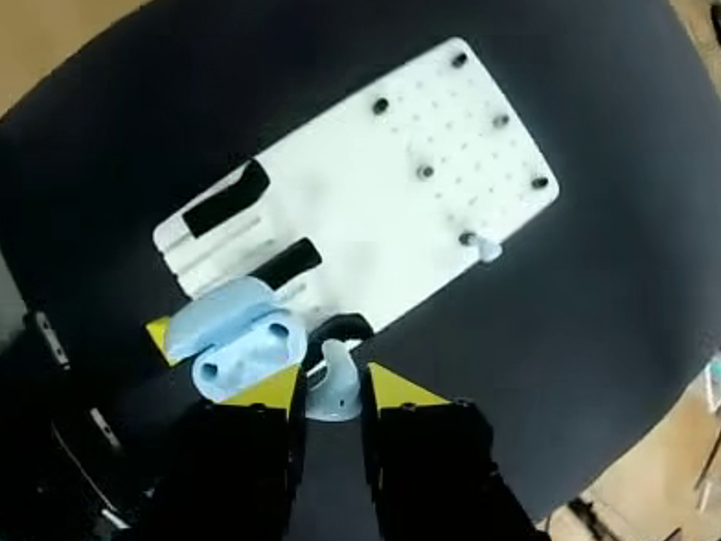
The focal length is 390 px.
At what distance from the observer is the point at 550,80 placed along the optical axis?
293mm

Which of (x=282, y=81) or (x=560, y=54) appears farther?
(x=560, y=54)

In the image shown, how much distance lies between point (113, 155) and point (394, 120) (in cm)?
23.0

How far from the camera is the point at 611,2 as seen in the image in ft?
0.965

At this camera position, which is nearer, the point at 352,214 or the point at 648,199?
the point at 352,214

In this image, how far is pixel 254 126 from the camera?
0.894 ft

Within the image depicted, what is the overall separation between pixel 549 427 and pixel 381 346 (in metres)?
0.194

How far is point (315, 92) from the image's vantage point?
0.275 m

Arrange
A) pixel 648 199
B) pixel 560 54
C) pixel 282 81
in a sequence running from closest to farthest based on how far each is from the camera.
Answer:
pixel 282 81
pixel 560 54
pixel 648 199

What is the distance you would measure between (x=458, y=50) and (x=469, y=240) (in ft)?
0.520

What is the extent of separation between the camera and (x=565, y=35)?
0.956 ft

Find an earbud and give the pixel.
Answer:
(330, 385)

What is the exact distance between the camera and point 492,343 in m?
0.308

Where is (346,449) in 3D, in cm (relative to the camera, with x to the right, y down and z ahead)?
(-1.1, 15.2, 30.4)

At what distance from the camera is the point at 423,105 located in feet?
0.919

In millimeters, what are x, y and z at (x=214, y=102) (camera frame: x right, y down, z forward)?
(-114, -129, 267)

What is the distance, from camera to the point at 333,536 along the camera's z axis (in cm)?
31.2

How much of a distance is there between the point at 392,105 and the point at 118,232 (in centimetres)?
24.0
